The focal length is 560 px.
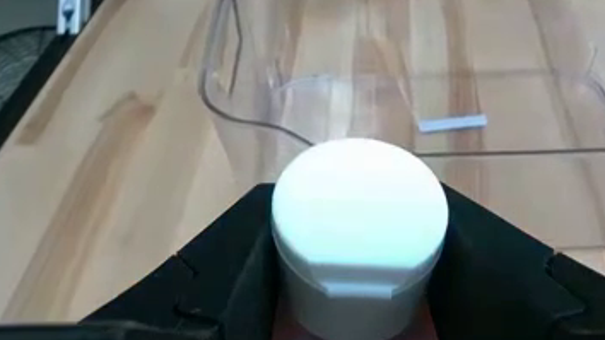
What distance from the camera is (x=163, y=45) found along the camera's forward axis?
441mm

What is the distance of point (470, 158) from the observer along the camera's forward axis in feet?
0.752

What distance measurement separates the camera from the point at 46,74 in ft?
1.403

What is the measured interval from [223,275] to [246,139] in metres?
0.159

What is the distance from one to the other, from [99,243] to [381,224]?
0.862 feet

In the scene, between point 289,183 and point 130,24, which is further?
point 130,24

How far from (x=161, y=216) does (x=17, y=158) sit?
0.386ft

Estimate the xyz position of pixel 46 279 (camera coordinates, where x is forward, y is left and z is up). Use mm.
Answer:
(305, 137, -58)

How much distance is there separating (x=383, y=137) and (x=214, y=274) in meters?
0.295

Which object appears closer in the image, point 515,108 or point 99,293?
point 99,293

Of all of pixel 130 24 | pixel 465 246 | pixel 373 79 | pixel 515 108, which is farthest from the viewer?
pixel 130 24

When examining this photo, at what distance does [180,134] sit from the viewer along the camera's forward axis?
371mm

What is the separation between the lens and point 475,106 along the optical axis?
369 mm

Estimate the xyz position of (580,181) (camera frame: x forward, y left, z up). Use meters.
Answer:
(0.243, -0.122, -0.005)

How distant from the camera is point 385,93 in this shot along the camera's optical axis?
1.261 ft

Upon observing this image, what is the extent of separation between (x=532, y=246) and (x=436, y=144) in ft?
0.906

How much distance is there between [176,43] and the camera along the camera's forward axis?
1.450 feet

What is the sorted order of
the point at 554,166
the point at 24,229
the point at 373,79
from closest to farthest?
1. the point at 554,166
2. the point at 24,229
3. the point at 373,79

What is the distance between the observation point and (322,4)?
46.5 cm

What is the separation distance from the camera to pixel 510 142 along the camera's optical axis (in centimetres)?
34.5

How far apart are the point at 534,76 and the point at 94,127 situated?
308mm

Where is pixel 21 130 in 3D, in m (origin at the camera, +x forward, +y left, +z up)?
(0.385, 0.194, 0.028)
